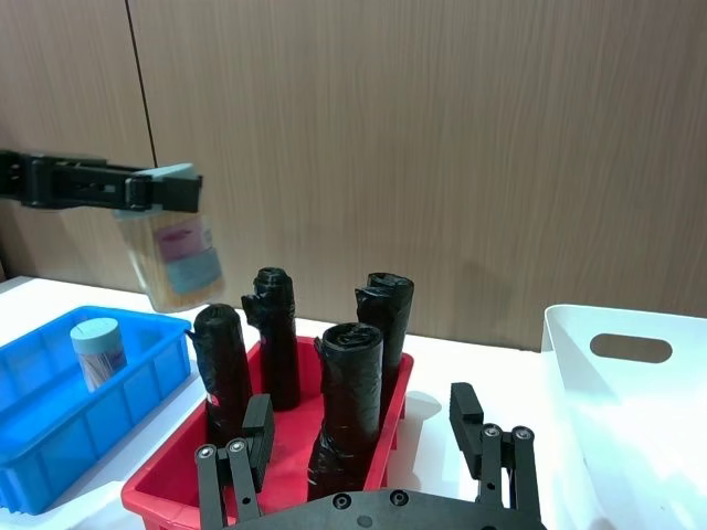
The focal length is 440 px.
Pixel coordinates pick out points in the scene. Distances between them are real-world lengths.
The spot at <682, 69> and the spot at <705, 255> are 8.3 inches apart.
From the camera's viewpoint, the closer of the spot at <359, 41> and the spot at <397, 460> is the spot at <397, 460>.
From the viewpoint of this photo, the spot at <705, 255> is 19.6 inches away.
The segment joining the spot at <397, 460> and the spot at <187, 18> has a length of 24.2 inches.
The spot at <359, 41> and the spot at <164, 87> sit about 12.0 inches from each other.
